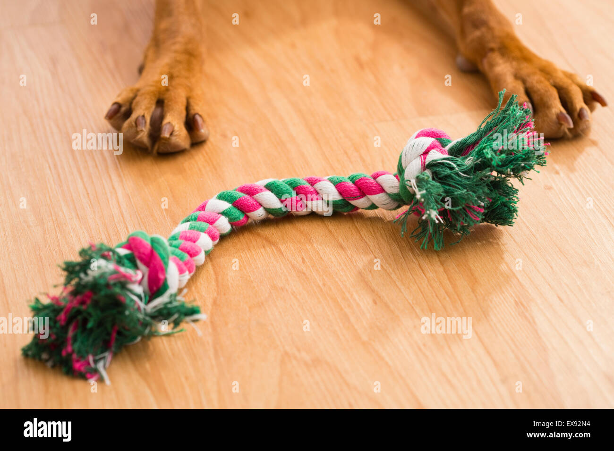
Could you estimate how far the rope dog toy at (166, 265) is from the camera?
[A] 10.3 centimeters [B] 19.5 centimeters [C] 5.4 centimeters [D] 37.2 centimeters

[D] 37.2 centimeters

